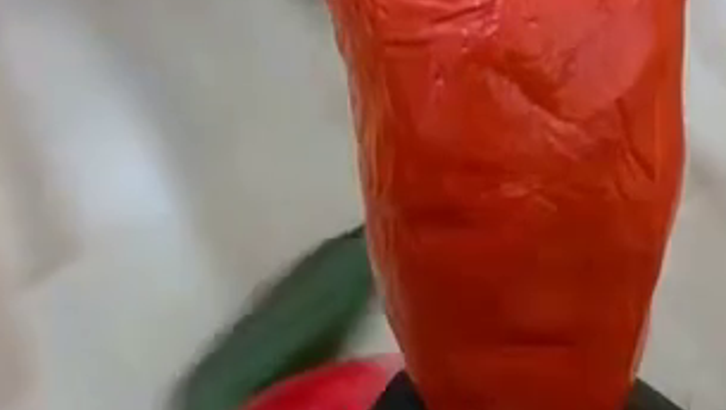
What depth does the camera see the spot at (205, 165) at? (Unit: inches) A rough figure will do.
16 inches from the camera.
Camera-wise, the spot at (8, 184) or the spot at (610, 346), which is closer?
the spot at (610, 346)
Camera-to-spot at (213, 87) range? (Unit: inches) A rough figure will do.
Looks like 17 inches.
